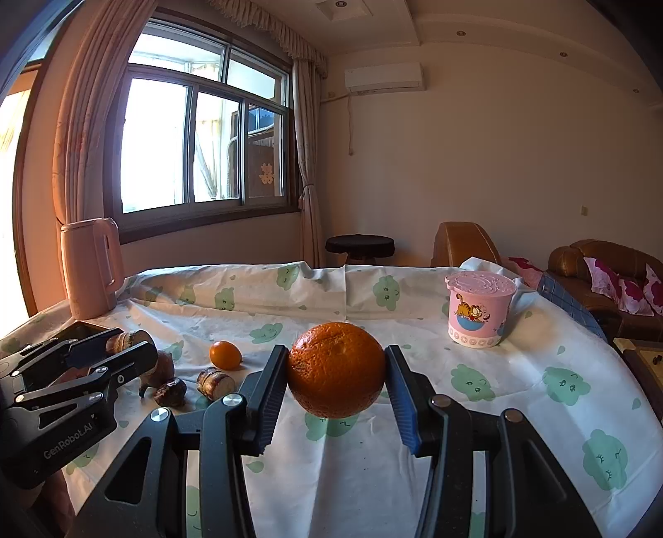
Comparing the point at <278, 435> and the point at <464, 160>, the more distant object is the point at <464, 160>.
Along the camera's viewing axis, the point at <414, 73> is 1.70 m out.
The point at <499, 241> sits 2.01 m from the camera.
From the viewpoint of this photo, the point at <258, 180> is 2.01 m away.
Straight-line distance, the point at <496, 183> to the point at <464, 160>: 0.37 m.
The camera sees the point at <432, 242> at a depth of 2.29 m.
